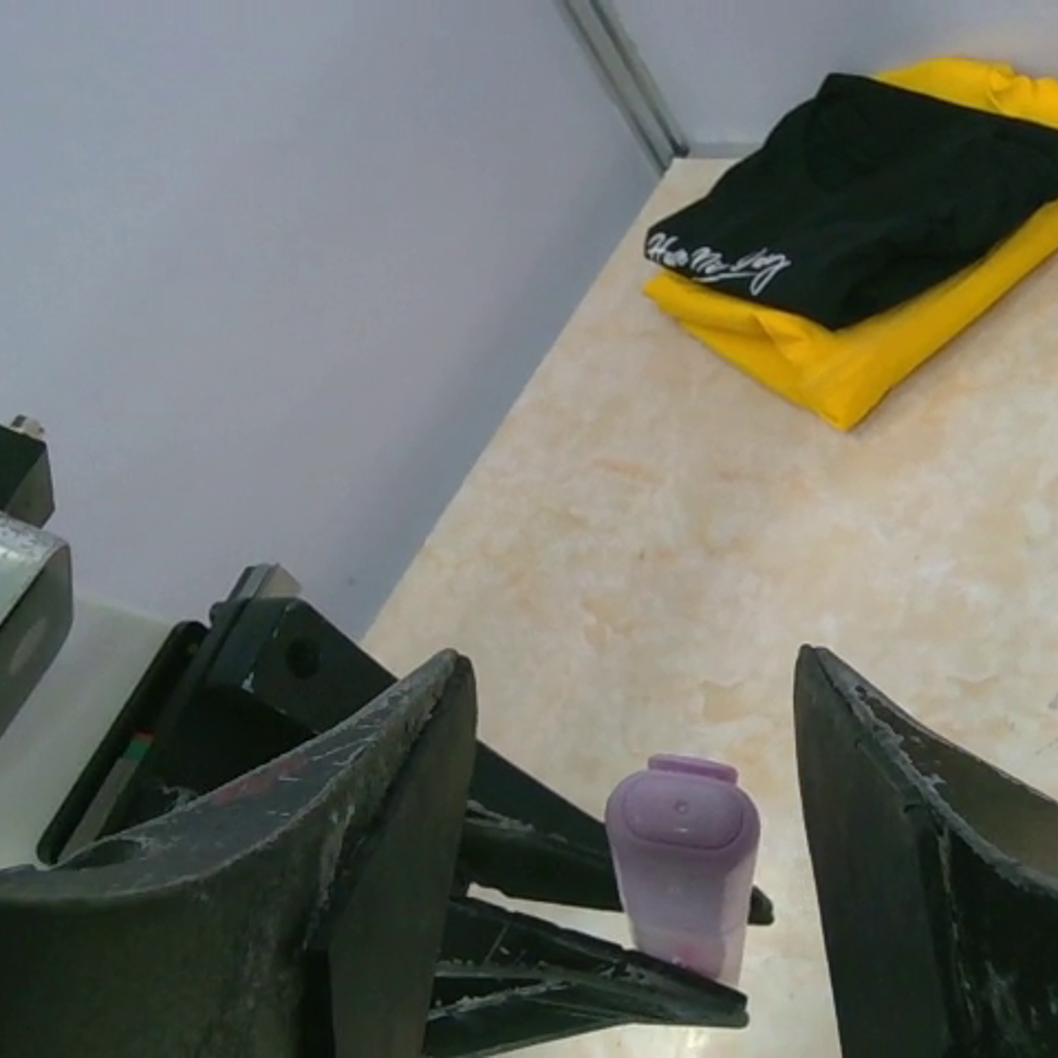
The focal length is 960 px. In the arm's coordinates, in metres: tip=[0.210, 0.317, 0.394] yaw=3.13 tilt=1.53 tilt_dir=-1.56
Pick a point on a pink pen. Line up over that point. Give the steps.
Pink pen: at (682, 814)
Where the gripper would land: (1032, 1051)
Gap right in the picture ≈ 0.002 m
Gap up in the picture ≈ -0.020 m, ignoring height (the point only appears above the landing spot because of the viewpoint)
Picture right, in the arm's axes = (cos(yaw), sin(yaw)) = (cos(3.13), sin(3.13)) = (-1.000, 0.012)
Picture up, in the arm's axes = (-sin(yaw), cos(yaw)) = (-0.012, -1.000)
Move = gap right × picture right + gap up × picture up = 0.002 × (-1.000, 0.012) + (-0.020) × (-0.012, -1.000) = (-0.002, 0.020) m
Goal = tip + move = (0.210, 0.317) + (-0.002, 0.020) = (0.208, 0.337) m
Length of the move = √((-0.002)² + 0.020²) = 0.02010 m
Lined up before moving (within 0.02 m)? 0.02010 ≥ 0.02, so no
